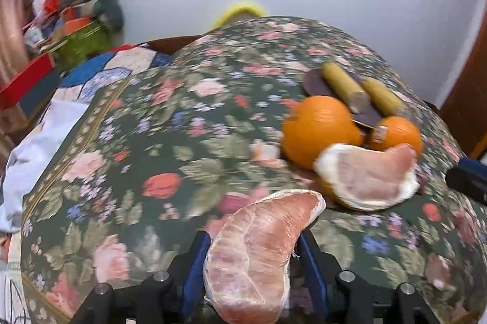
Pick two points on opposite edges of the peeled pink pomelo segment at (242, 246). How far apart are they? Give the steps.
Actual size ≈ 3.9 cm
Edges: (215, 236), (288, 264)
Size in the image = √((288 − 215)² + (264 − 236)²) = 78 px
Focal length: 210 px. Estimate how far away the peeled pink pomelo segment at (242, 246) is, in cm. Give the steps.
Depth = focal length × actual size ÷ size in the image = 210 × 3.9 ÷ 78 = 10.5 cm
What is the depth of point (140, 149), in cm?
18.6
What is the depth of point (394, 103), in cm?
23.9
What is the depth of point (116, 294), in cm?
6.4
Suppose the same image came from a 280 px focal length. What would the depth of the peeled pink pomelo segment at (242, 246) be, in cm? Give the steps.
Depth = focal length × actual size ÷ size in the image = 280 × 3.9 ÷ 78 = 14.0 cm
